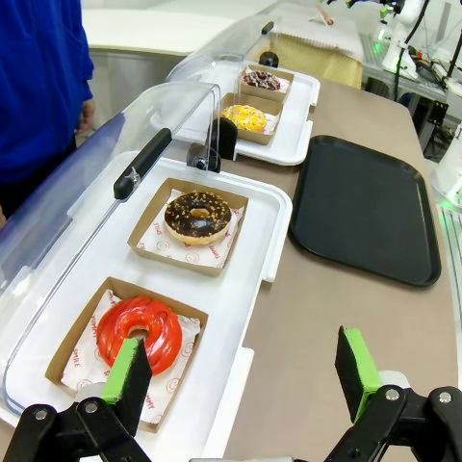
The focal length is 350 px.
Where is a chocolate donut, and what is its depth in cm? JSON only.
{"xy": [197, 218], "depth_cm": 48.4}
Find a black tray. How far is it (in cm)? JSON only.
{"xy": [362, 214], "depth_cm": 56.4}
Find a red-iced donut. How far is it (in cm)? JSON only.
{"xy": [143, 313], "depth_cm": 36.4}
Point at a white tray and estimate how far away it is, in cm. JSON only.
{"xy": [225, 297], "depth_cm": 43.2}
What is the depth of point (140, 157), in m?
0.282
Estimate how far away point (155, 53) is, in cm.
114.0
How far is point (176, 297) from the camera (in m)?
0.427
